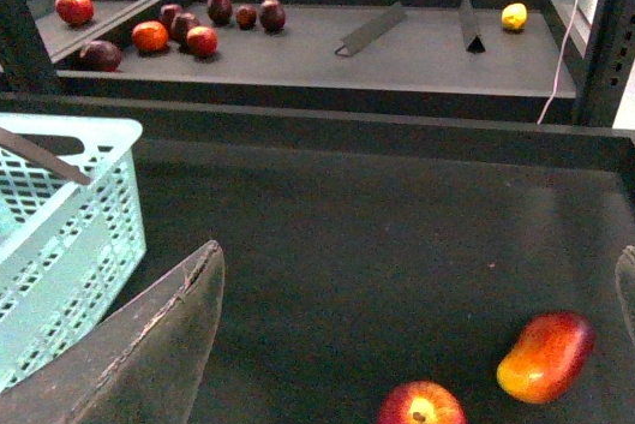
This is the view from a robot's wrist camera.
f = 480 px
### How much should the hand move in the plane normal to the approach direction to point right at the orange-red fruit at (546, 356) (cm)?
15.0 cm to the right, 32.4 cm down

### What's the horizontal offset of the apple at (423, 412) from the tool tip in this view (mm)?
27 mm to the right

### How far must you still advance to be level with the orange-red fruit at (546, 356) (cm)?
22.1 cm

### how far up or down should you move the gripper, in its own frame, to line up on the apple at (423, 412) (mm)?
320 mm down

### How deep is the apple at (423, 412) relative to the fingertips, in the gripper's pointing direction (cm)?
16.3 cm

